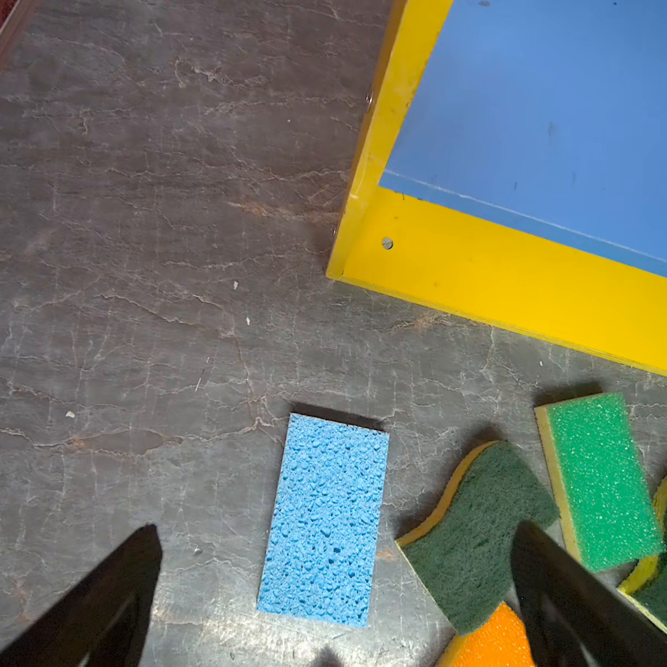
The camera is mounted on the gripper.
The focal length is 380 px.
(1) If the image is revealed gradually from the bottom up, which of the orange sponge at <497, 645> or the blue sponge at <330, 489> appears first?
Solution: the orange sponge
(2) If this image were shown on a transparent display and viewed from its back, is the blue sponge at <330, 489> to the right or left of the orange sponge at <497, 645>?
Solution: right
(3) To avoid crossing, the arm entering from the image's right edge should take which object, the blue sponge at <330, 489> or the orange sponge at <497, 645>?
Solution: the orange sponge
